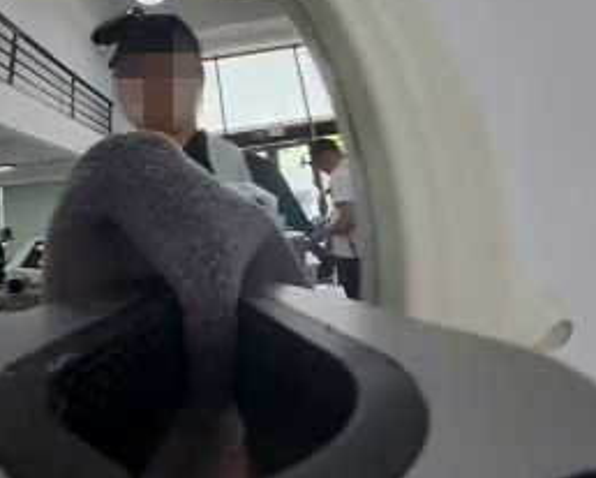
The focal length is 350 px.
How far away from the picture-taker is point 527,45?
143 millimetres

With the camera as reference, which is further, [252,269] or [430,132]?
[430,132]

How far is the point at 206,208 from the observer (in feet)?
0.304

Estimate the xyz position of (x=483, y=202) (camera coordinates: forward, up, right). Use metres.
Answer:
(0.141, 0.011, 0.075)

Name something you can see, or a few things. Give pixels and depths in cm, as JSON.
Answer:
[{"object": "cloth", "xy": [155, 215], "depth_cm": 9.2}]

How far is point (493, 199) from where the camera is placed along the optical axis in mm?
142

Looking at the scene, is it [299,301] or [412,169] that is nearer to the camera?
[299,301]

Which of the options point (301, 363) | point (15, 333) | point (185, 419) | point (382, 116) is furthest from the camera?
point (382, 116)

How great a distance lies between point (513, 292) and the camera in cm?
14.6

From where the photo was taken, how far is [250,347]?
10.2 cm

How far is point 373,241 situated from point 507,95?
0.086 metres

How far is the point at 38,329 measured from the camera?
6.6 centimetres

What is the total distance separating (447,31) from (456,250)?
0.300 ft

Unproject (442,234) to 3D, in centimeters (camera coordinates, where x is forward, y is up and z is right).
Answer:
(13.9, 0.0, 5.5)

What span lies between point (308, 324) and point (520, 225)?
0.108 meters

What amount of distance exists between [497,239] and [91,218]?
0.487 feet

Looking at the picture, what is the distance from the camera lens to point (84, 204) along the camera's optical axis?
0.090 metres

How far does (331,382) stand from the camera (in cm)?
7.9
